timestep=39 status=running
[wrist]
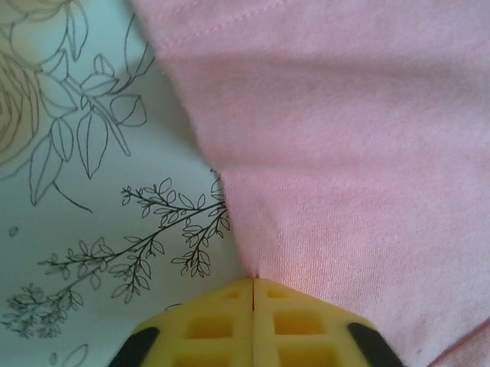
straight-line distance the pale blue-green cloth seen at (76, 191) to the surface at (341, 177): 3.0 in
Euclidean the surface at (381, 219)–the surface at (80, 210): 3.5 in
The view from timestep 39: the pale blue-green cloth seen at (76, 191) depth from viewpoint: 3.2 in
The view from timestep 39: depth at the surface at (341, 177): 3.5 in
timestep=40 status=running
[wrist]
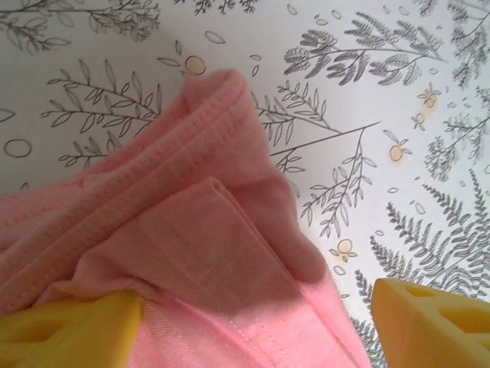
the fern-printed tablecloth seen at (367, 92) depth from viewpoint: 5.7 in
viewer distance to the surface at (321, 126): 5.2 in
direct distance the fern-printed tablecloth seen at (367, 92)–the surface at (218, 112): 3.3 in
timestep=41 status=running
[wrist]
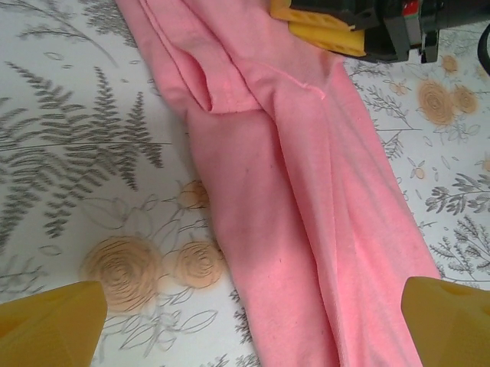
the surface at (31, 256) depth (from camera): 5.7 in
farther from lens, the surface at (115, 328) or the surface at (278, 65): the surface at (278, 65)
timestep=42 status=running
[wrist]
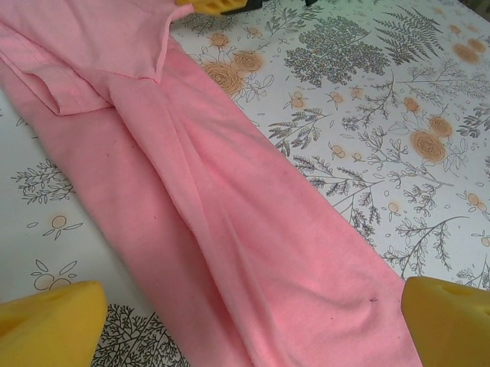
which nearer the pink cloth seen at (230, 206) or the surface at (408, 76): the pink cloth seen at (230, 206)
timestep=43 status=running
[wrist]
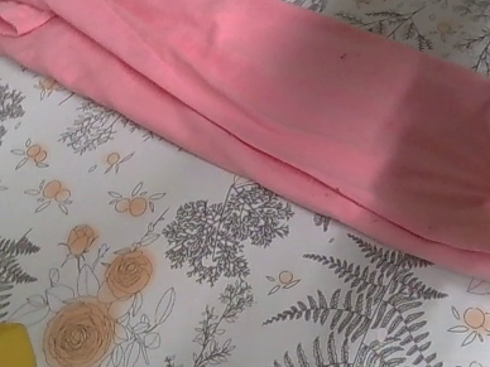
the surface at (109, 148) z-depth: 13.1 in
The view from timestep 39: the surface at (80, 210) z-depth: 3.3 in
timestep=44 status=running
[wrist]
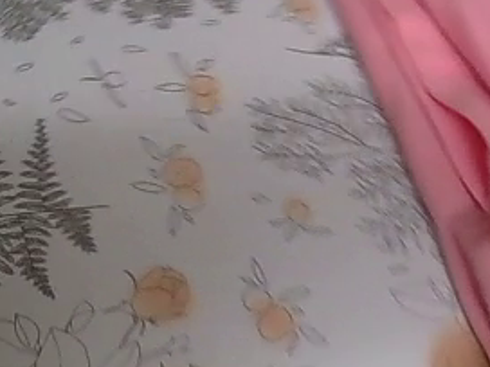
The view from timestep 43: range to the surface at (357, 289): 10.4 in
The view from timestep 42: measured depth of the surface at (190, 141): 8.7 in
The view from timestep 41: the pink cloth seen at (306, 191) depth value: 7.0 in
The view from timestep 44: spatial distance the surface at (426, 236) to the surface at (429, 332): 1.5 in
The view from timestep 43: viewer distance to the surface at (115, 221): 12.0 in
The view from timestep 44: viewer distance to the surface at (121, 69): 10.2 in
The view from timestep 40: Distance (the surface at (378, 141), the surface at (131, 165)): 4.5 in
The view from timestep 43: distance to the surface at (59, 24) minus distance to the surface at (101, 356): 4.5 in
